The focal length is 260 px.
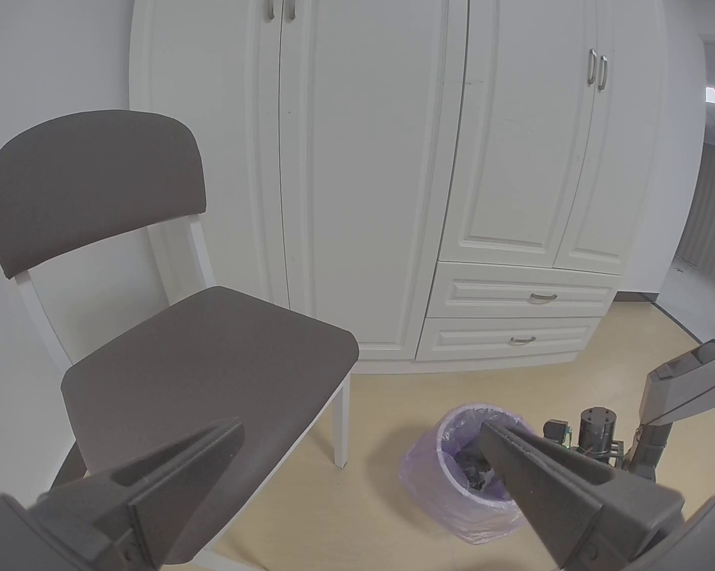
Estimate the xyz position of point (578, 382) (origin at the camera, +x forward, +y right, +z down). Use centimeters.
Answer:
(83.4, 92.3, 39.5)

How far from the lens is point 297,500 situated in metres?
0.503

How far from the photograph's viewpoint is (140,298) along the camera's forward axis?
782 millimetres

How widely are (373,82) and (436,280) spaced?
0.513 metres

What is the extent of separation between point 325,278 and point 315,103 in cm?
42.6

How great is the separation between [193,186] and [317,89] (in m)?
0.324

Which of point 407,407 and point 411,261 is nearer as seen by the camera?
point 411,261

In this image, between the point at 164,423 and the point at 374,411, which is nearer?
the point at 164,423

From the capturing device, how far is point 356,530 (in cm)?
44.8

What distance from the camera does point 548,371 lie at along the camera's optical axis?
0.902 metres

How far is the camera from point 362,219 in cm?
62.2

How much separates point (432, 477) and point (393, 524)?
21.9 cm

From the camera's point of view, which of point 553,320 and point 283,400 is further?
point 553,320

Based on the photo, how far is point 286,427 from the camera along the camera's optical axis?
0.259 meters

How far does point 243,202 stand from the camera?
58.6cm

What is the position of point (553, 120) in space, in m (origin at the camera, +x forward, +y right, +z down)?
(0.497, 0.497, -0.424)

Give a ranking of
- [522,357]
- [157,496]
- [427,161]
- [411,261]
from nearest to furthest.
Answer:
[157,496]
[427,161]
[411,261]
[522,357]

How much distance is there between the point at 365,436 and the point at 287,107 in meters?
0.858

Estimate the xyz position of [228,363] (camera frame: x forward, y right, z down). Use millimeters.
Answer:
(332, -180, 108)

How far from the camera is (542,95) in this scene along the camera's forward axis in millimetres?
469

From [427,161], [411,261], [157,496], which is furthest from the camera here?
[411,261]

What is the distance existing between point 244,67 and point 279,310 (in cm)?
52.9

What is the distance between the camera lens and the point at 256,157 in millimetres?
537
